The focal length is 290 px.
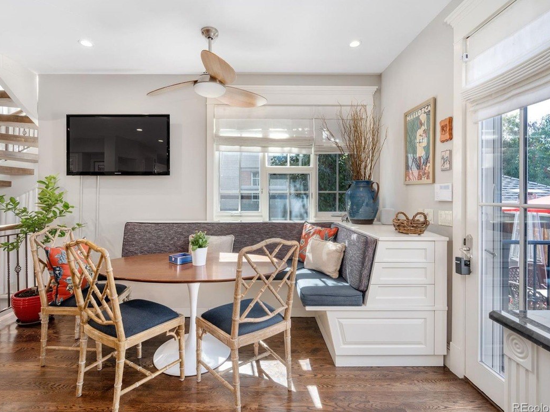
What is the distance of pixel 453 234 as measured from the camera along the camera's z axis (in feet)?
6.94

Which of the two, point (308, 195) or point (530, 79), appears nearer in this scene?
point (530, 79)

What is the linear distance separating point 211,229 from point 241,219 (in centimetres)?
43

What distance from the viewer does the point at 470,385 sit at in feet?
6.52

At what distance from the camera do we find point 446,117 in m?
2.19

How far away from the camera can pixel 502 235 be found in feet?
5.85

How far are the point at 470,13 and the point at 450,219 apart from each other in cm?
132

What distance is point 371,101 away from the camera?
11.0ft

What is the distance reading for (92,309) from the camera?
5.39ft

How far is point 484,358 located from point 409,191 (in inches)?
53.0

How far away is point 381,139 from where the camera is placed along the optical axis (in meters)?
3.30

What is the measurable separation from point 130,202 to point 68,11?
1.82m

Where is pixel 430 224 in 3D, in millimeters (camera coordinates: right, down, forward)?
(1217, 148, 2395)

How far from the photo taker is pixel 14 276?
4171 millimetres

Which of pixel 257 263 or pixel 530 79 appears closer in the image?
pixel 530 79

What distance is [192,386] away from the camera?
1843mm

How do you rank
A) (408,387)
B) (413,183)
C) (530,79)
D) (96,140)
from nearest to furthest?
(530,79) → (408,387) → (413,183) → (96,140)

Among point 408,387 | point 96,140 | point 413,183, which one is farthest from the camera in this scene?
point 96,140

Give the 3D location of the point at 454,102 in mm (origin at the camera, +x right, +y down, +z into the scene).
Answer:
(1224, -713, 2083)

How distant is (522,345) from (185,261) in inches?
73.1

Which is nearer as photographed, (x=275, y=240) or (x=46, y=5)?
(x=275, y=240)

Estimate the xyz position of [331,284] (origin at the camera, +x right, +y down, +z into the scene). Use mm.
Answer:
(429, 601, 2284)

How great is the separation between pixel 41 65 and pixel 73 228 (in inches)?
69.2
